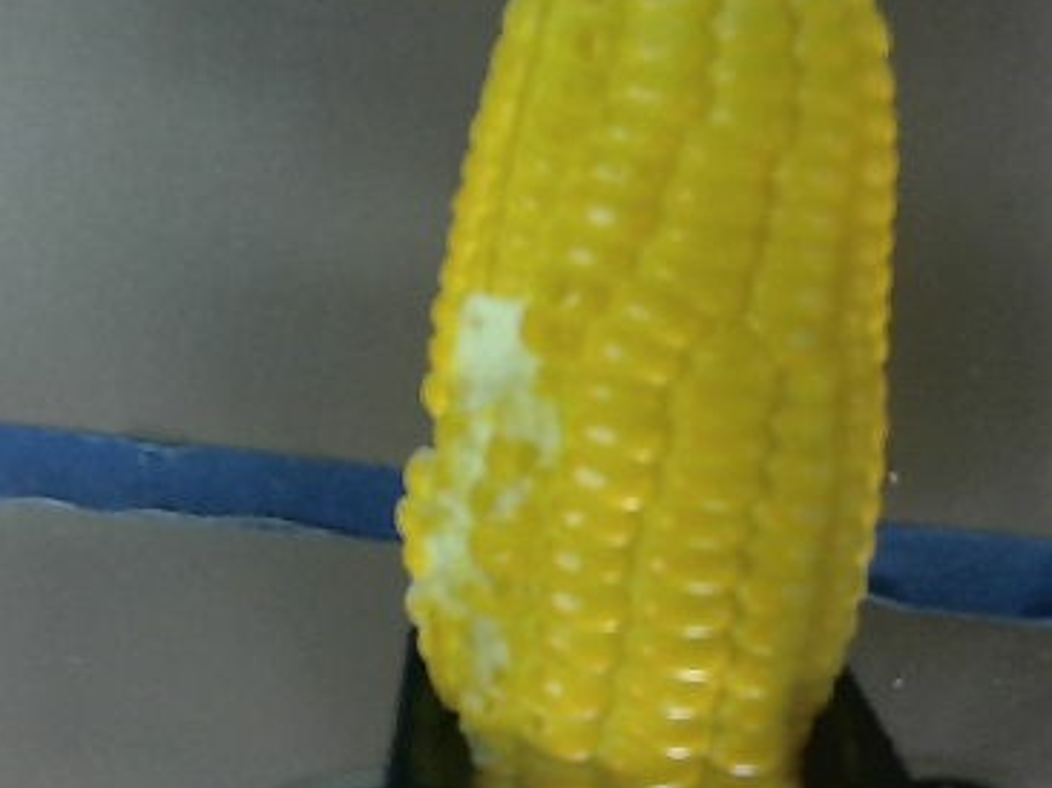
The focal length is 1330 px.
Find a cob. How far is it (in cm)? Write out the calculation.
Position in the image: (665, 363)
Edges: (444, 263), (889, 263)
Size in pixels = 889 - 444 = 445 px
Physical size ~ 4.2 cm
Distance from the camera = focal length * physical size / size in pixels = 1330 * 4.2 / 445 = 12.6 cm
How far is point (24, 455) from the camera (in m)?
0.171
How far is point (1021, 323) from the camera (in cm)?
15.6
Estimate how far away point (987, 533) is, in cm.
15.9
